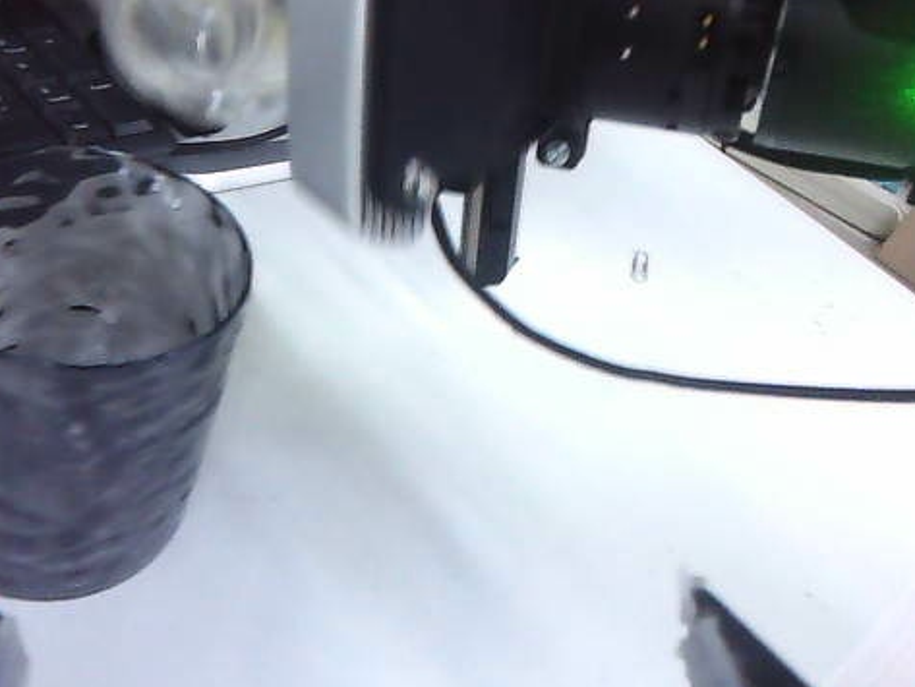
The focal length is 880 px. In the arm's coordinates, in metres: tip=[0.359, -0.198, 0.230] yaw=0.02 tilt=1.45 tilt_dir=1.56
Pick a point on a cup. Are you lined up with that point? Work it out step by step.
Cup: pixel (70, 372)
Going straight down, the gripper lands: below the picture
Offset right in the picture: about -0.052 m
Offset up in the picture: about 0.078 m
Picture right, in the arm's axes = (cos(yaw), sin(yaw)) = (cos(0.02), sin(0.02)) = (1.000, 0.020)
Picture up, in the arm's axes = (-sin(yaw), cos(yaw)) = (-0.020, 1.000)
Move = offset right * picture right + offset up * picture up = -0.052 * (1.000, 0.020) + 0.078 * (-0.020, 1.000) = (-0.054, 0.077) m
Goal = tip + move = (0.359, -0.198) + (-0.054, 0.077) = (0.305, -0.121) m
Length of the move = sqrt((-0.054)^2 + 0.077^2) = 0.094 m
Lined up (within 0.02 m)? 0.094 >= 0.02, so no
